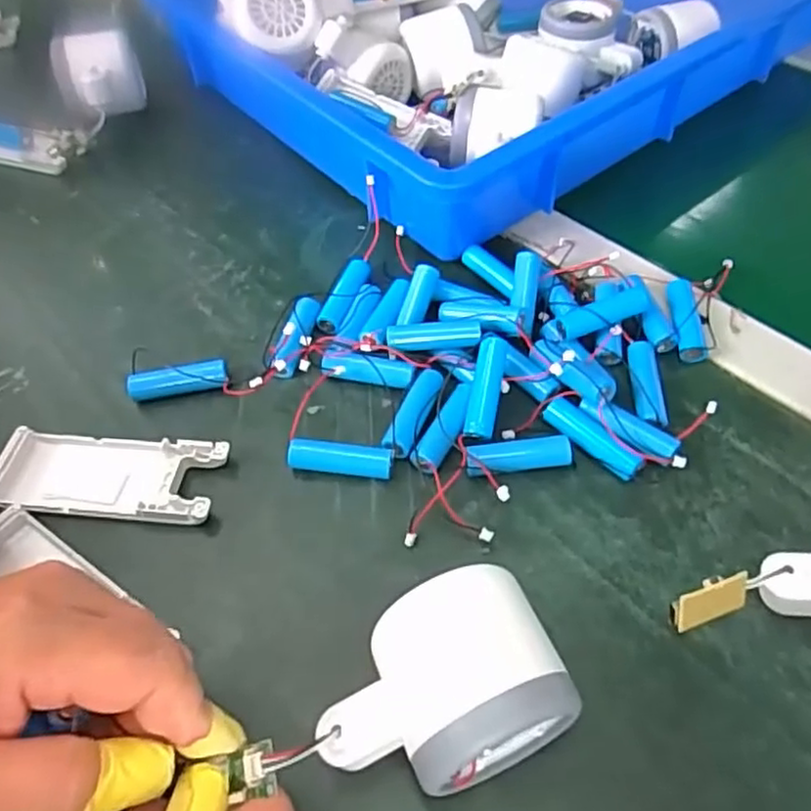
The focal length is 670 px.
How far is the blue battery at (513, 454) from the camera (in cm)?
31.8
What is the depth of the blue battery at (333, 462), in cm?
31.9
